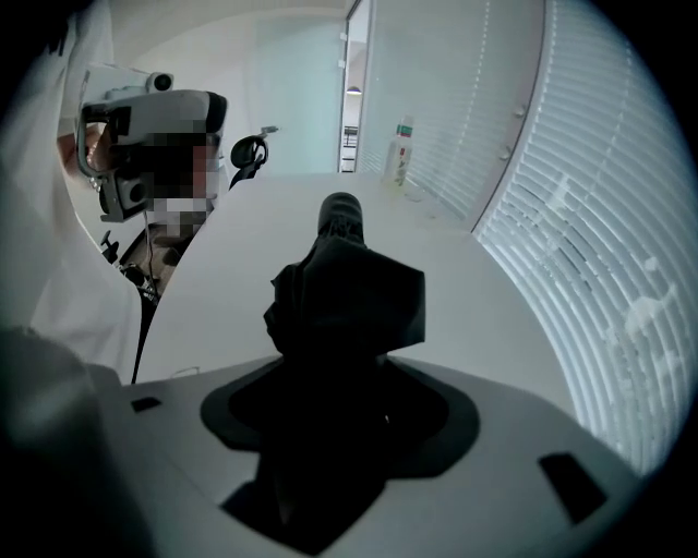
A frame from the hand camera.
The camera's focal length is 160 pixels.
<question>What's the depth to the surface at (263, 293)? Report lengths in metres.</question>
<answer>It's about 0.189 metres away.</answer>
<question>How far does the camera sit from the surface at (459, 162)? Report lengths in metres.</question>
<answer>It's roughly 0.352 metres from the lens.</answer>
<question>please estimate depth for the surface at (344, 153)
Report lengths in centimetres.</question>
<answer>The depth is 188.2 centimetres.</answer>
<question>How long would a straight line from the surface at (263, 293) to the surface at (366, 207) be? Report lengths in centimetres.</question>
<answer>Around 29.0 centimetres.</answer>
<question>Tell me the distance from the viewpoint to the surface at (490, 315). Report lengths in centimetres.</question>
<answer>Somewhere near 19.3 centimetres.</answer>
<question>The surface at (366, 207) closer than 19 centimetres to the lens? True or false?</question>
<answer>false</answer>
